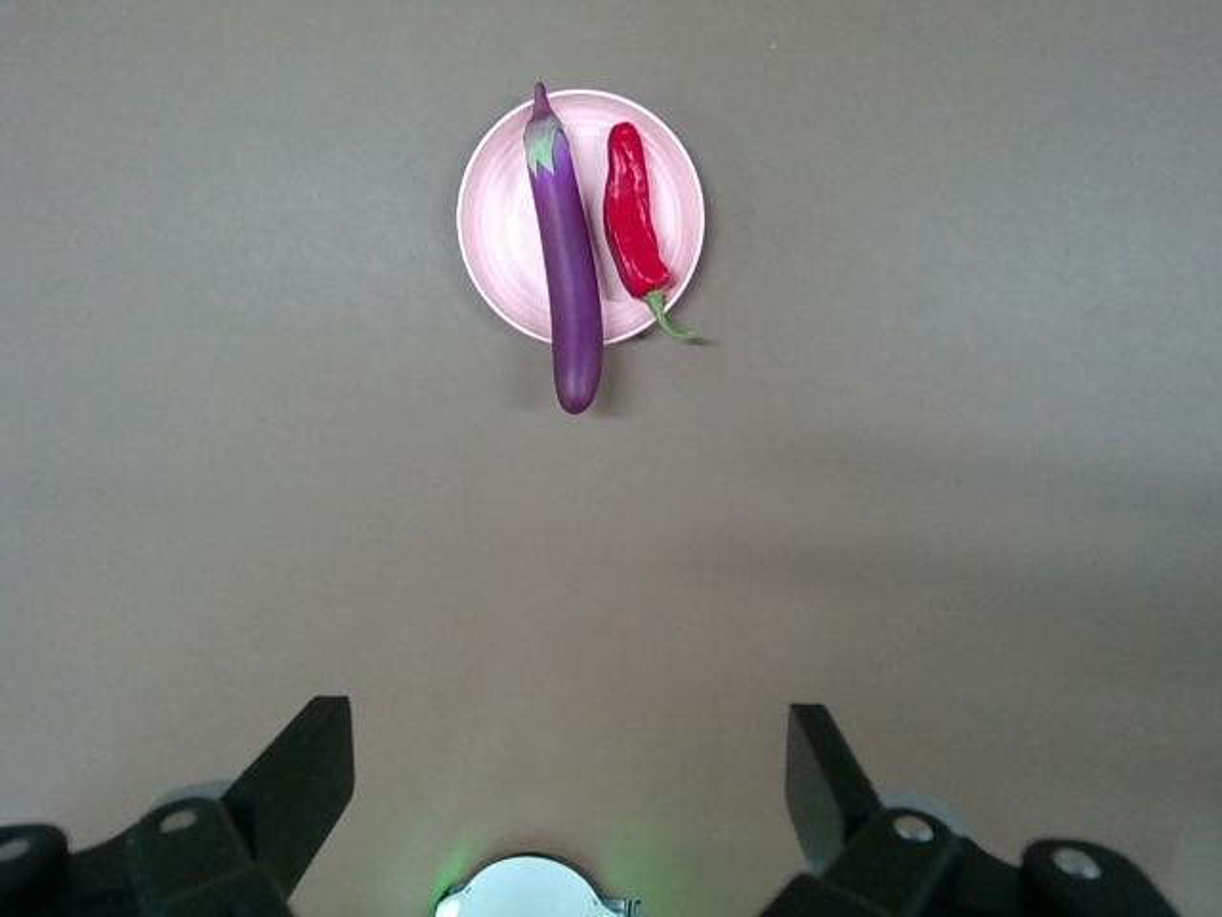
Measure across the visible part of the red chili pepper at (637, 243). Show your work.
True size ~ 14.7 cm
Endpoints: (610, 131), (655, 317)
Size in pixels = sqrt((655 - 610)**2 + (317 - 131)**2) = 191 px
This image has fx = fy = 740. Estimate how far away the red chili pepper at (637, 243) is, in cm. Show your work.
Distance = focal length * true size / size in pixels = 740 * 14.7 / 191 = 57.0 cm
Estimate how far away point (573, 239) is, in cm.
56.7
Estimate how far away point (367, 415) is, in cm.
65.0
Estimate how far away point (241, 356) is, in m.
0.643
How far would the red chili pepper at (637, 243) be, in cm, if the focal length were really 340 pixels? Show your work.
Distance = focal length * true size / size in pixels = 340 * 14.7 / 191 = 26.2 cm
